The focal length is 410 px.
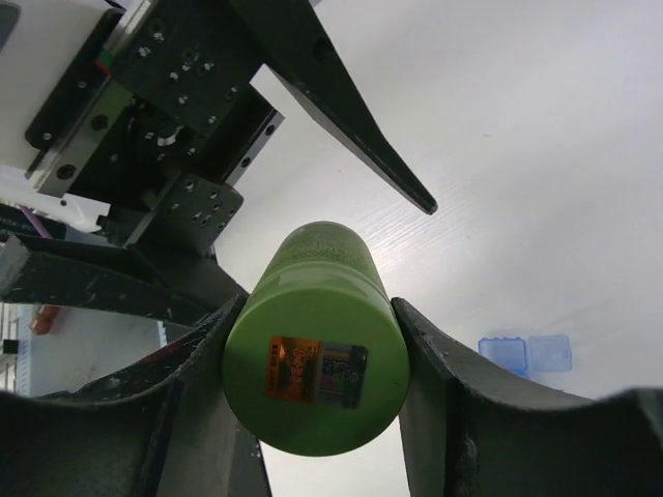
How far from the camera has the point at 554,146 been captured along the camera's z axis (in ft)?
1.285

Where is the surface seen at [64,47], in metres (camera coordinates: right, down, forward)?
(-0.079, -0.061, 0.119)

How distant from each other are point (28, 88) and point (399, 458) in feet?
1.297

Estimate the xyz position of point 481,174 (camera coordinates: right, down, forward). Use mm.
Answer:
(156, -81, 421)

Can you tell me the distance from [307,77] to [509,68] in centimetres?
38.7

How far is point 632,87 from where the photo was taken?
37.2 centimetres

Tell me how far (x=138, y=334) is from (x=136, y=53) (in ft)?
1.913

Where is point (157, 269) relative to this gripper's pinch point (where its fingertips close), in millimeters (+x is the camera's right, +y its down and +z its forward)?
(-65, -13, 12)

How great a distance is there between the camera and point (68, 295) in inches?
5.39

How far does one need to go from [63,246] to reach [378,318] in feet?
0.357

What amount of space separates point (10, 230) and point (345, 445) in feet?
2.769

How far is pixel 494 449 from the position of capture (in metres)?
0.058

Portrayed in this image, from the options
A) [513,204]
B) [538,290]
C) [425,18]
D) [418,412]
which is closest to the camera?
[418,412]

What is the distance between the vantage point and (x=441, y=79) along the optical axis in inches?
18.75

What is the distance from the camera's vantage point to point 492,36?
45.7cm

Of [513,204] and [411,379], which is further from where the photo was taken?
[513,204]

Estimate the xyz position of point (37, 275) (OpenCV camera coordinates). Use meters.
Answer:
(-0.093, 0.008, 0.127)

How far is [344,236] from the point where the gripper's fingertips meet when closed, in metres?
0.032

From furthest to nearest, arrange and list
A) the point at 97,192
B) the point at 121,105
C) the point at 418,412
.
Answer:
1. the point at 97,192
2. the point at 121,105
3. the point at 418,412

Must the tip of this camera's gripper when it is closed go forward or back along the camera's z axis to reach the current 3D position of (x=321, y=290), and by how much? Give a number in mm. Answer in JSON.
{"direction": "back", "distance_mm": 50}

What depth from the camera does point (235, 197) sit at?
19.8 centimetres

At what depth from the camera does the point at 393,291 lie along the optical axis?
17.16 inches

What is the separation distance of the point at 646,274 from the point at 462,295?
0.149 metres

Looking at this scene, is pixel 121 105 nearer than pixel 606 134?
Yes

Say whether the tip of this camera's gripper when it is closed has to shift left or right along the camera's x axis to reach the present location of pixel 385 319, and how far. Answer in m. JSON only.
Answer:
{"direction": "right", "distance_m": 0.017}

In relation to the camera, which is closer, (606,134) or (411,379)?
(411,379)

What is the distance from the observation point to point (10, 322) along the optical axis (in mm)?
831
